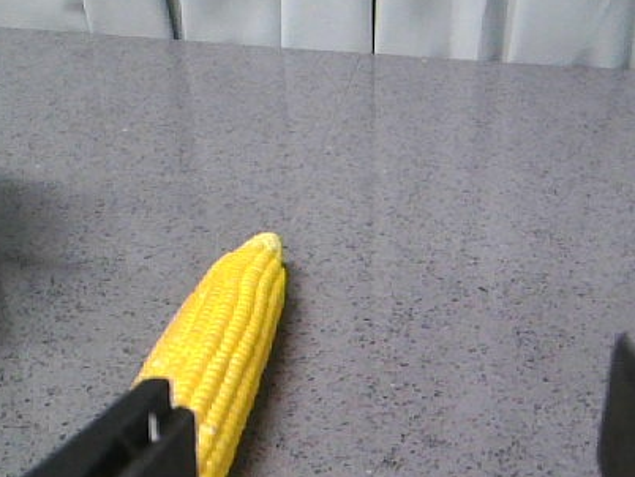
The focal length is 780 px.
right shift needed to reach the corn?
Nope.
What's the approach-axis offset to the corn from the fingertips? Measure in meters. Leave out the unit.
0.192
